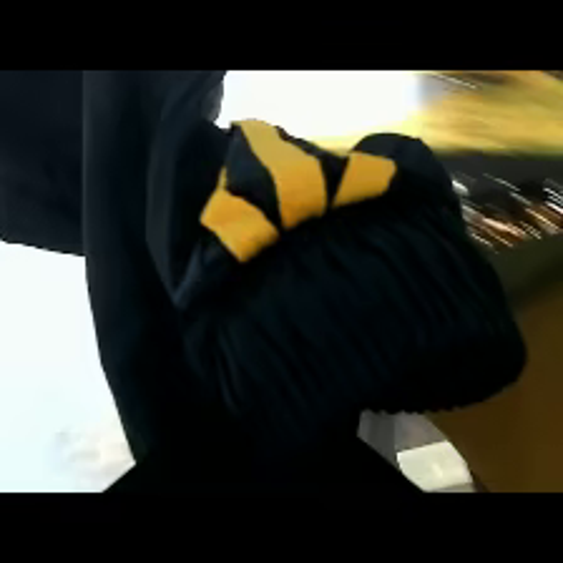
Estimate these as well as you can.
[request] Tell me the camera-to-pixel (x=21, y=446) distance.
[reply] It's about 49.8 cm away.
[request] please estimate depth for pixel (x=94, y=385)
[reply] It's roughly 48.5 cm from the lens.
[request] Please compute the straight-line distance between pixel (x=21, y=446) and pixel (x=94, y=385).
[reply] Around 8.6 cm.
